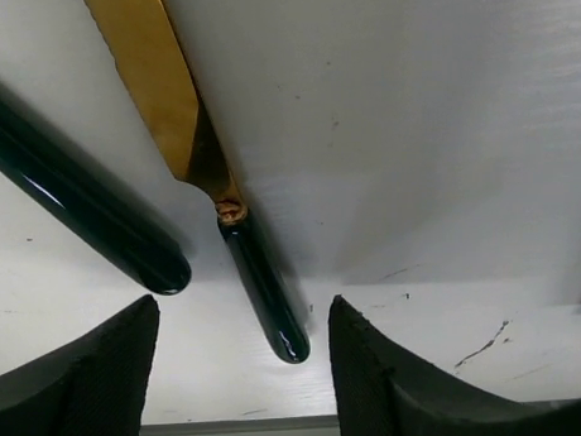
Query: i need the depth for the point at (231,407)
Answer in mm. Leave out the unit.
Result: 246
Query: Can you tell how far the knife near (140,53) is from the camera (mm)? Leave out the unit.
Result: 92
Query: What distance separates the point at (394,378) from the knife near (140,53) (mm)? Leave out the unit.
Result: 74
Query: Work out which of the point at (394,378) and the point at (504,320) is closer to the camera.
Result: point at (394,378)
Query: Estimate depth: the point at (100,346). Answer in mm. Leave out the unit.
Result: 98
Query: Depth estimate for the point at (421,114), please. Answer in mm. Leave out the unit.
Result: 108
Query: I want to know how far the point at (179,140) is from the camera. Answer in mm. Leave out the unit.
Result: 108
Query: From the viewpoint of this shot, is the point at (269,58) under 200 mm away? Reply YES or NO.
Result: YES
